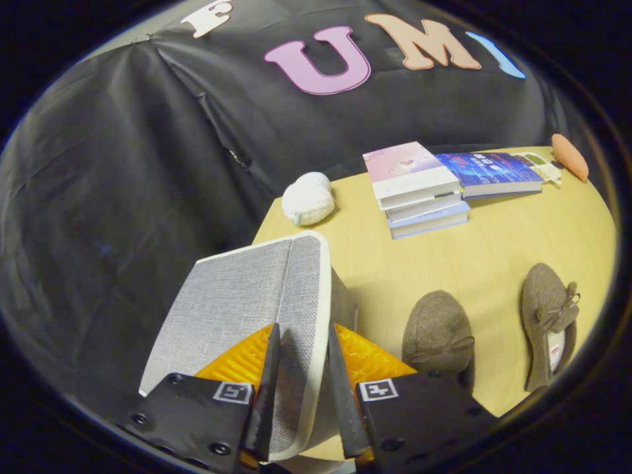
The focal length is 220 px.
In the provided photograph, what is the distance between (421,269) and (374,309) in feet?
0.374

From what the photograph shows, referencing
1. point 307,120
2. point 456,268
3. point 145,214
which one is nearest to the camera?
point 456,268

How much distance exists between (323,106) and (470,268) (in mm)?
728

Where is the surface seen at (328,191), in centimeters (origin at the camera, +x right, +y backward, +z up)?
(3.2, -54.8, 13.4)

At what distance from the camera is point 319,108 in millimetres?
653

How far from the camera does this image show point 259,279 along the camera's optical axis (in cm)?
19.4

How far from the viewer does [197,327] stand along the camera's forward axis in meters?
0.178

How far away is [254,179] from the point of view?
878 mm

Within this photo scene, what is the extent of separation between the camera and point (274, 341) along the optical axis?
0.111 meters

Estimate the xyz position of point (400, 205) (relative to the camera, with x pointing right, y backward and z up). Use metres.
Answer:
(0.161, -0.387, 0.069)

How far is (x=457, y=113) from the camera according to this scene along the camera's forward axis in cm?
52.9

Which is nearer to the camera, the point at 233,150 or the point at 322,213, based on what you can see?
the point at 322,213

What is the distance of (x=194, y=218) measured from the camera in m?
0.601

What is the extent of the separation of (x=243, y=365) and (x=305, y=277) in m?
0.099

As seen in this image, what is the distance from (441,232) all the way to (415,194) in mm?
103

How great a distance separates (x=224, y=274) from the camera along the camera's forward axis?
0.225 meters

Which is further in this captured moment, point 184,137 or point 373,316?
point 184,137

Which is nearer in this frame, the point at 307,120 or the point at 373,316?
the point at 373,316

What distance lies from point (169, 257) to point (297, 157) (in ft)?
2.066

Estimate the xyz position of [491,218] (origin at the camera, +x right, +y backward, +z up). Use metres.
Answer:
(0.365, -0.338, 0.048)

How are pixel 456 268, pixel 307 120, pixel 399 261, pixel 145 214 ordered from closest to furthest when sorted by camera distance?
1. pixel 456 268
2. pixel 399 261
3. pixel 145 214
4. pixel 307 120

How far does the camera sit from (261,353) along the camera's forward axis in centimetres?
9.7

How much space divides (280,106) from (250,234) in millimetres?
588
